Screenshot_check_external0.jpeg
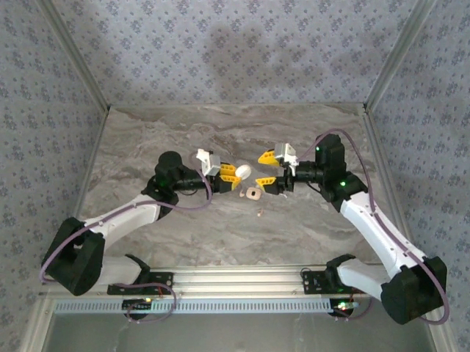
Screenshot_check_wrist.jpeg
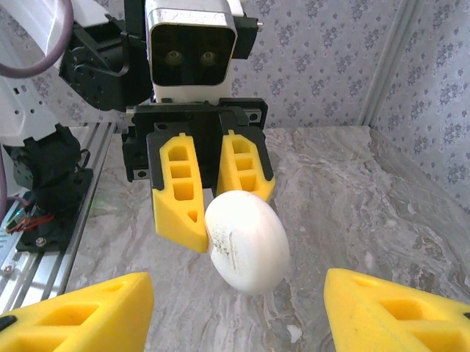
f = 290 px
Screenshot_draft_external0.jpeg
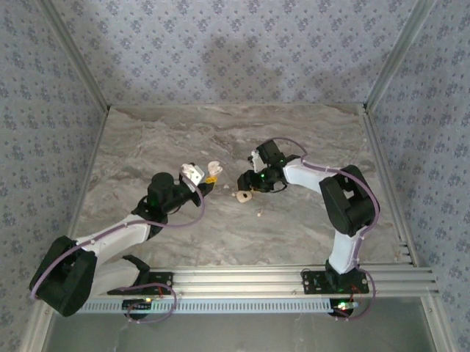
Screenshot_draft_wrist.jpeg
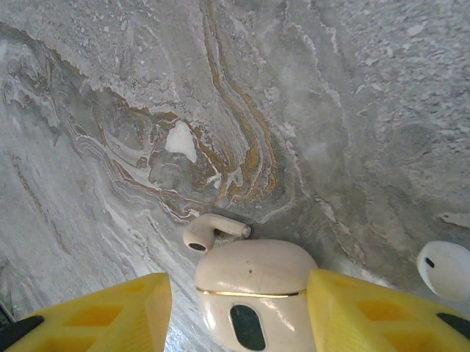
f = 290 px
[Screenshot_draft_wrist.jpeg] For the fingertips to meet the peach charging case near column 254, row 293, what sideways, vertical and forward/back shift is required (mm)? 6 right, then 9 down, then 5 forward
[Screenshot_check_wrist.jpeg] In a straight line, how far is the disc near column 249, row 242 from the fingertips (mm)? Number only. 25
